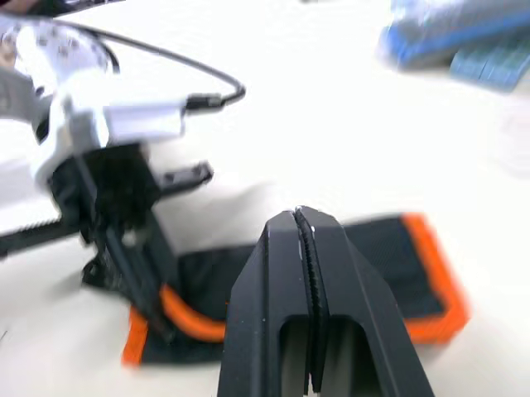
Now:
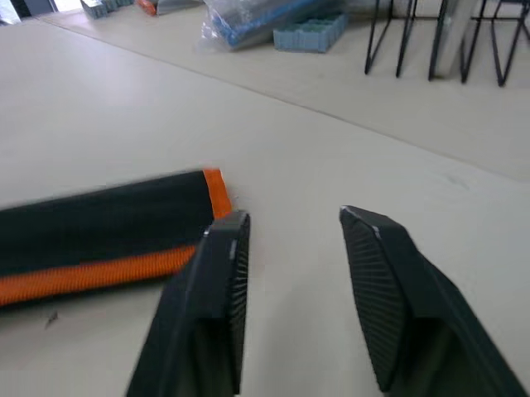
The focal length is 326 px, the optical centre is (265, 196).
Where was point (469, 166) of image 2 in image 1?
out of view
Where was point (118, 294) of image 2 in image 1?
hidden
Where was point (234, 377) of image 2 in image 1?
on the gripper
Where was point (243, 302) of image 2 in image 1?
on the gripper
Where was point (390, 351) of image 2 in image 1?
on the gripper
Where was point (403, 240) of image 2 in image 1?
on the gripper
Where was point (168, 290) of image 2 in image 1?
on the gripper
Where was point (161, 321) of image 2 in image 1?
on the gripper
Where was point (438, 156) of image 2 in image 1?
out of view
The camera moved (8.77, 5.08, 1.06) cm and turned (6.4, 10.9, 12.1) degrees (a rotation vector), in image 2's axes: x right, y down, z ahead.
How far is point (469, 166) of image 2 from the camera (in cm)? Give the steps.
Match in image 1: out of view, so can't triangulate
Depth ~ 19.2 cm
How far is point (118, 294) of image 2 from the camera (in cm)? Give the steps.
Match in image 1: hidden, so can't triangulate
Depth ~ 15.6 cm
